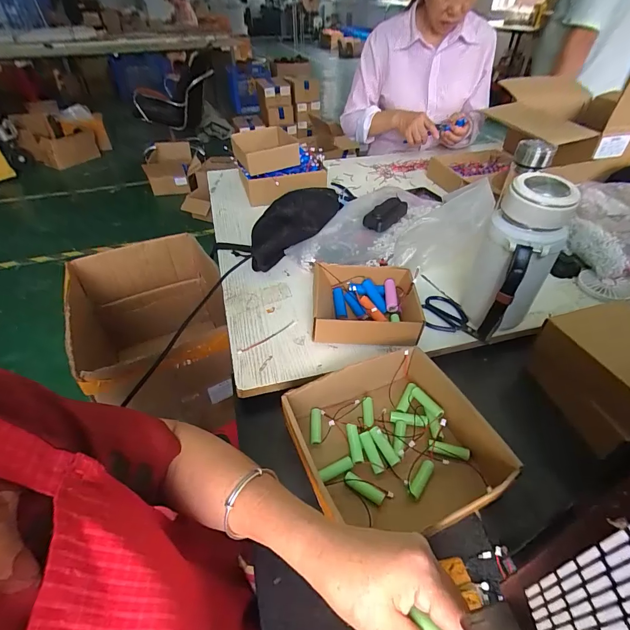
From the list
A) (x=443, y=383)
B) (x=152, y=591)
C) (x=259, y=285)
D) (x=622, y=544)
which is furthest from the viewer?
(x=259, y=285)

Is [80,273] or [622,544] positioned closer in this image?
[622,544]

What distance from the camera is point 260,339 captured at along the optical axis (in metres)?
0.559

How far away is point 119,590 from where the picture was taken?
0.685 ft

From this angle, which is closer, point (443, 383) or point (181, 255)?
point (443, 383)

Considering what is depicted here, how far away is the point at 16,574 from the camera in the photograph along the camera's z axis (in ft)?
0.563

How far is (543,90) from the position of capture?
3.682 ft

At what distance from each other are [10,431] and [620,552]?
0.282 metres

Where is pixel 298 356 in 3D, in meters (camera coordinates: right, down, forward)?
(-0.024, 0.061, 0.533)

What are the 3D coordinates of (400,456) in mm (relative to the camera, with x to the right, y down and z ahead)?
(104, 172, 435)

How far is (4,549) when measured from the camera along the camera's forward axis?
17.1 centimetres

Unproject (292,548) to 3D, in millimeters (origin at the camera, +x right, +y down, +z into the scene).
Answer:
(-16, 170, 260)

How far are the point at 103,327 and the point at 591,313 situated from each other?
3.185ft

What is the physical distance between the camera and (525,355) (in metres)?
0.539

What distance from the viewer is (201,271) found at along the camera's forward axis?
94.1cm

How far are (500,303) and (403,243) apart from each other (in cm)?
16.6

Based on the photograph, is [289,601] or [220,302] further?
[220,302]

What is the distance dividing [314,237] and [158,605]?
0.562 m

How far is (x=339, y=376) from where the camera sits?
47.7cm

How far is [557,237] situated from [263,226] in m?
0.475

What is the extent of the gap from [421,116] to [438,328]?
74.4 cm

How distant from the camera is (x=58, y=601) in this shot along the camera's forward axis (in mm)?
180

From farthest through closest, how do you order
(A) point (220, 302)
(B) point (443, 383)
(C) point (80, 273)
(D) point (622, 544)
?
(A) point (220, 302), (C) point (80, 273), (B) point (443, 383), (D) point (622, 544)
